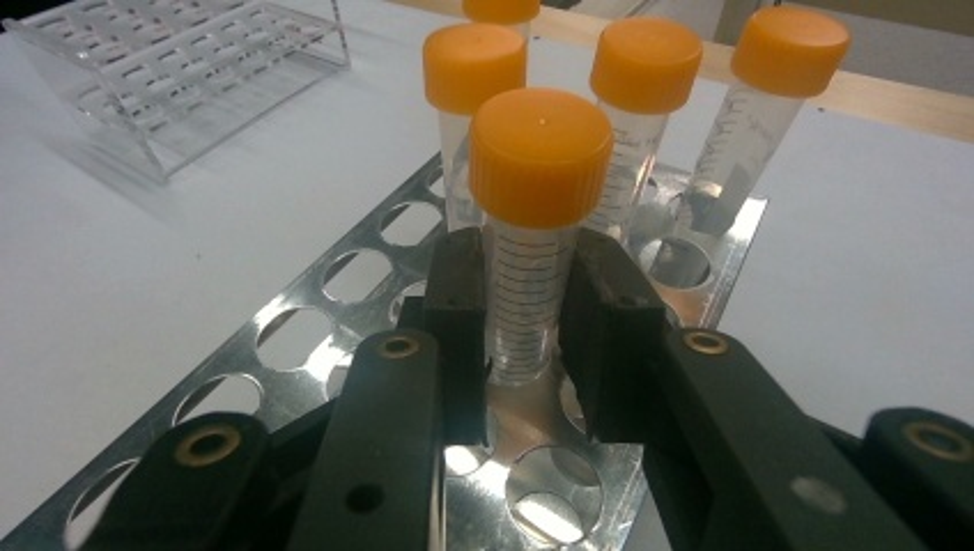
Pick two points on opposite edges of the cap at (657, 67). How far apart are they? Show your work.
Real size ≈ 2.0 cm
Edges: (595, 52), (693, 77)
Size in the image = √((693 - 595)² + (77 - 52)²) = 101 px
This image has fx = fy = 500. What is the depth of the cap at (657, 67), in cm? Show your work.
Depth = focal length × real size / size in the image = 500 × 2.0 / 101 = 9.9 cm
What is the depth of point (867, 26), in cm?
166.4
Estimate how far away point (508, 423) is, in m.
0.105
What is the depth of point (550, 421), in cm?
10.5
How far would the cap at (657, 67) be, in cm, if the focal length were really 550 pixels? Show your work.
Depth = focal length × real size / size in the image = 550 × 2.0 / 101 = 10.9 cm
